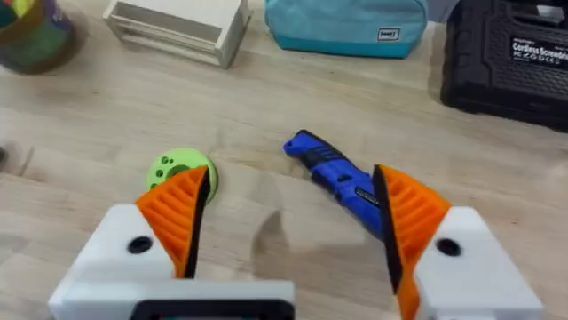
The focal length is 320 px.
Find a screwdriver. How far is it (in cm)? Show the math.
Location: (335, 173)
Edges: (331, 193), (355, 167)
Span in the image = √((355 − 331)² + (193 − 167)²) = 35 px
Real span ≈ 4.6 cm
Distance = focal length × real span / span in the image = 320 × 4.6 / 35 = 42.1 cm
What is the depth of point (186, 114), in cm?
48.1
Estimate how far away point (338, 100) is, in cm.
49.0
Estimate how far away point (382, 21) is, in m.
0.468
